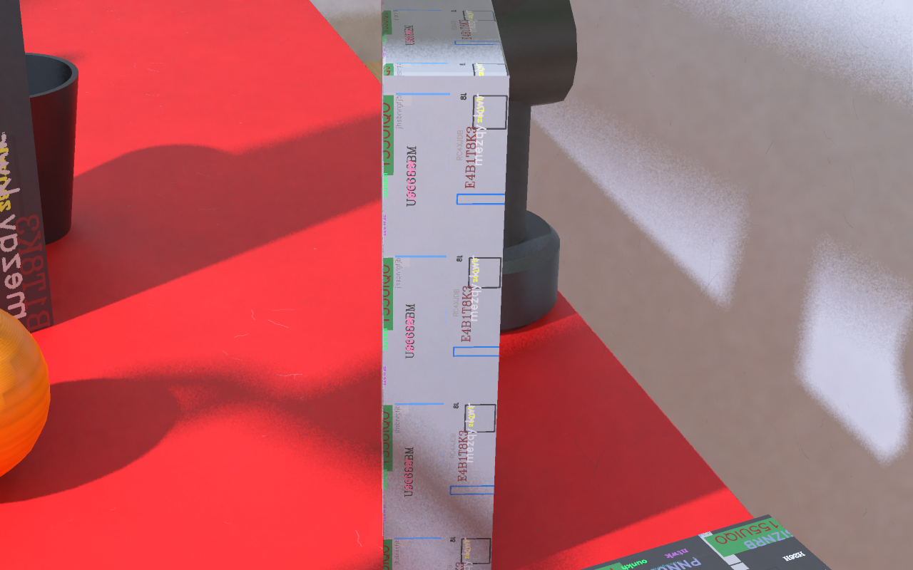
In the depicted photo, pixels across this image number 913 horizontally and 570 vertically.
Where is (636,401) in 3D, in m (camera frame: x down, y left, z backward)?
(0.048, -0.073, -0.647)

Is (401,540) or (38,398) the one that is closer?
(401,540)

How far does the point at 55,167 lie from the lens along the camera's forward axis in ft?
2.460

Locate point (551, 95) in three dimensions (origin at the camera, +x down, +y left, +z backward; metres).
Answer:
(-0.080, -0.040, -0.668)

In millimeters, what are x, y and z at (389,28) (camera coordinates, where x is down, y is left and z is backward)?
(-80, 21, -493)

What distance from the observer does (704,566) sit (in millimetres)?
485

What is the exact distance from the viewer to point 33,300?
2.238ft

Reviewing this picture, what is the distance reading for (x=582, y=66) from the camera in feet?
5.219

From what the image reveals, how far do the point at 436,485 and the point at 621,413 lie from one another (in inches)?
5.45

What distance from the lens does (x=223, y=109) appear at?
0.936 metres

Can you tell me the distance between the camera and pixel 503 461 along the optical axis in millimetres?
605

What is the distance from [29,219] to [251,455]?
150 millimetres

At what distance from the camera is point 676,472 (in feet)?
1.972

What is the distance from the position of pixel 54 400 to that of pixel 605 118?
98.6cm

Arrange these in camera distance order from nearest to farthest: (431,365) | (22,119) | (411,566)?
(431,365) → (411,566) → (22,119)

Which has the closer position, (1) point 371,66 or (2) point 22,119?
(2) point 22,119

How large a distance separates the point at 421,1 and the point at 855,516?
2.603ft

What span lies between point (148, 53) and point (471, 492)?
0.584 meters

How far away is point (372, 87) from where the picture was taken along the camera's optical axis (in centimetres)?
97.5

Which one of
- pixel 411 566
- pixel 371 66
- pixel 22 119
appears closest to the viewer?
pixel 411 566

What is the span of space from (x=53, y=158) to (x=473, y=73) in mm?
347

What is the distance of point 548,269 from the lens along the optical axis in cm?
69.4

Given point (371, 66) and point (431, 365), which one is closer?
point (431, 365)
